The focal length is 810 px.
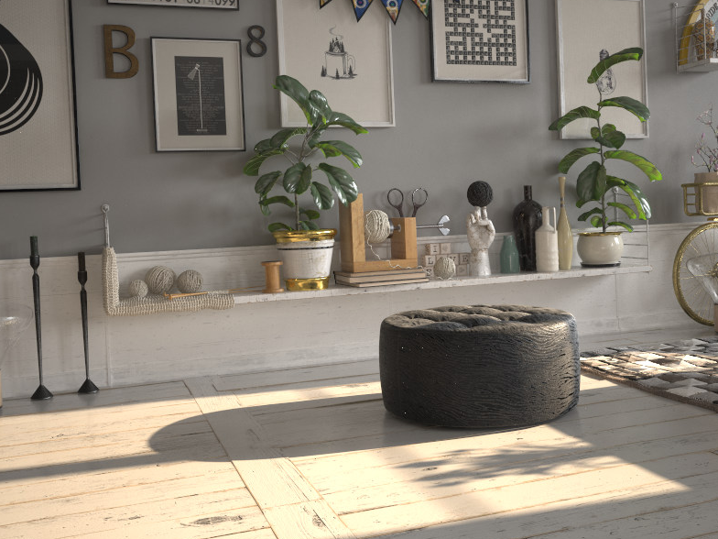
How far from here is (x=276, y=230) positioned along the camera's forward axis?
12.9 ft

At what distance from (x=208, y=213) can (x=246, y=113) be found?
0.51 meters

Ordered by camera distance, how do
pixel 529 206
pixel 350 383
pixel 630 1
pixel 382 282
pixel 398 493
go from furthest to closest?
1. pixel 630 1
2. pixel 529 206
3. pixel 382 282
4. pixel 350 383
5. pixel 398 493

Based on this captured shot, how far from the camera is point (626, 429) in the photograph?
263 centimetres

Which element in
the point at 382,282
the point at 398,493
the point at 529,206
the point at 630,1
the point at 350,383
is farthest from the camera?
the point at 630,1

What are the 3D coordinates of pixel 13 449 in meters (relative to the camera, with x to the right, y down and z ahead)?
(-1.14, 0.59, 2.76)

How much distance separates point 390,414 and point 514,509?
1011 mm

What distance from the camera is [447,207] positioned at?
4.22m

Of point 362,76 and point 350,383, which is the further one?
point 362,76

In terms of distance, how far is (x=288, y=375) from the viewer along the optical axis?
149 inches

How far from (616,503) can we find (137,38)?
2865mm

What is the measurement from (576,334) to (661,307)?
81.8 inches

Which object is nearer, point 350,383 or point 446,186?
point 350,383

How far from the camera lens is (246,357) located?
12.9 feet

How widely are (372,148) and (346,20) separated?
646 mm

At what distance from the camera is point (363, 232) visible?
150 inches

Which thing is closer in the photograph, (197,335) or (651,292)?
(197,335)

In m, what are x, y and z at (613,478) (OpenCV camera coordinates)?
(0.68, 0.56, 2.17)

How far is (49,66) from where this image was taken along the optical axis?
356cm

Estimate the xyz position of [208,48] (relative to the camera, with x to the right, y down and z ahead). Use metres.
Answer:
(-0.70, -1.03, 3.77)

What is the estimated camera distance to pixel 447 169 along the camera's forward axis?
4208mm

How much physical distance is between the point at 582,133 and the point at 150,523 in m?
3.27

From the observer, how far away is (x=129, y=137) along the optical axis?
3.71m
